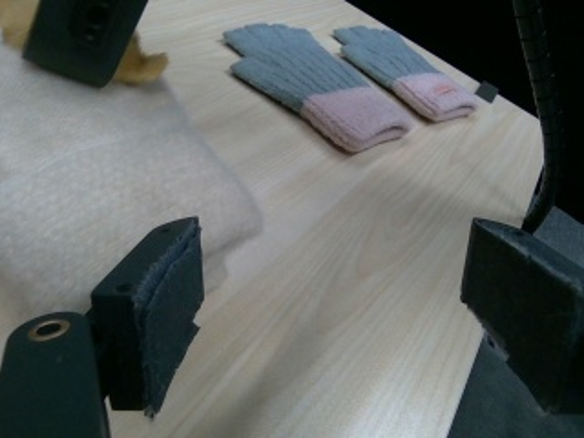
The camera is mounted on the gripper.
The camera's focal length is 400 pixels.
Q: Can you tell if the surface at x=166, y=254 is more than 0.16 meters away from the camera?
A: no
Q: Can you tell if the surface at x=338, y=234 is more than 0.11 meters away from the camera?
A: yes
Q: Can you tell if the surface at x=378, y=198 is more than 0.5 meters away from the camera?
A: no
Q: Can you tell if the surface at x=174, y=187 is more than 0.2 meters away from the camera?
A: no
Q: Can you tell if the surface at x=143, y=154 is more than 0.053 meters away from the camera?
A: yes
